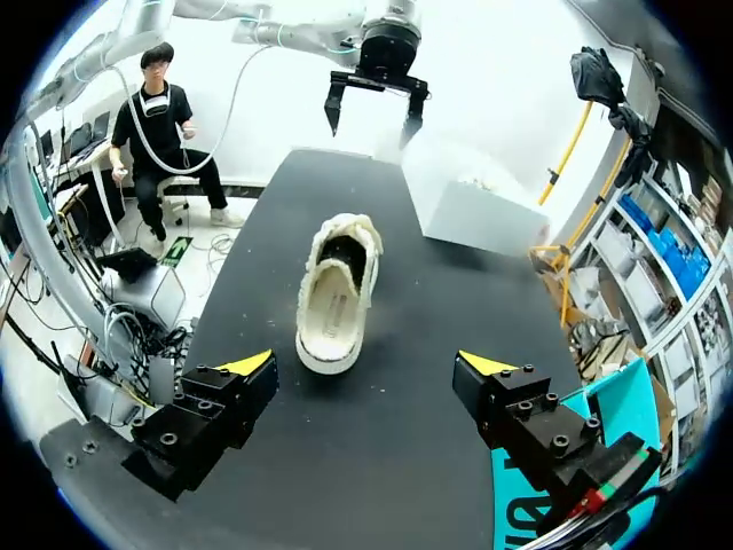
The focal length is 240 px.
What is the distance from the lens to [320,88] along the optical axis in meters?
1.157

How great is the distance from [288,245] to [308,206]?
0.129 meters

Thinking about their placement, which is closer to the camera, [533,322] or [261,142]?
[533,322]

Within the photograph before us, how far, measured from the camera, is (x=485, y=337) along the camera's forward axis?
1.152 feet

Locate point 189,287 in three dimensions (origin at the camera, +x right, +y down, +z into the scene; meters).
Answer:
(-0.979, 0.081, 1.062)

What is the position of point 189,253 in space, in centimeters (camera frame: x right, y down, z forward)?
(-111.5, -11.5, 120.9)

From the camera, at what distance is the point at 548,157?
130.9cm

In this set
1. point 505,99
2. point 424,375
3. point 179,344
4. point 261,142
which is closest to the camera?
point 424,375

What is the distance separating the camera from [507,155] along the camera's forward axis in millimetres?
1390

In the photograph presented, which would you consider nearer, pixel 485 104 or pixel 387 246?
pixel 387 246

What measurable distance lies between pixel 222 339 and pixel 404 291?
0.277 metres

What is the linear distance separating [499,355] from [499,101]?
162.8 cm

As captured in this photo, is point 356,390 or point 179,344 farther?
point 179,344

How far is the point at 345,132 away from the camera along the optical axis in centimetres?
139.6

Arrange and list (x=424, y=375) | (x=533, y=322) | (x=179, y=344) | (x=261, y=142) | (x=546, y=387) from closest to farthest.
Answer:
(x=546, y=387), (x=424, y=375), (x=533, y=322), (x=179, y=344), (x=261, y=142)

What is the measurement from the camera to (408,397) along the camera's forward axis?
26.5cm

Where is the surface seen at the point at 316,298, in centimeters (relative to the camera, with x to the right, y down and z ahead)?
(-6.2, 3.1, 28.4)

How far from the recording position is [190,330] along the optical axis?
32.04 inches

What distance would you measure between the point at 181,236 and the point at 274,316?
5.047 ft

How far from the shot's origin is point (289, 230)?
1.369 ft

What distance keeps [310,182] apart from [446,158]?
18.04 inches

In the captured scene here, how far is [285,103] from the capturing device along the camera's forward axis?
1.211 m

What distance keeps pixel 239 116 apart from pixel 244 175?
493 millimetres
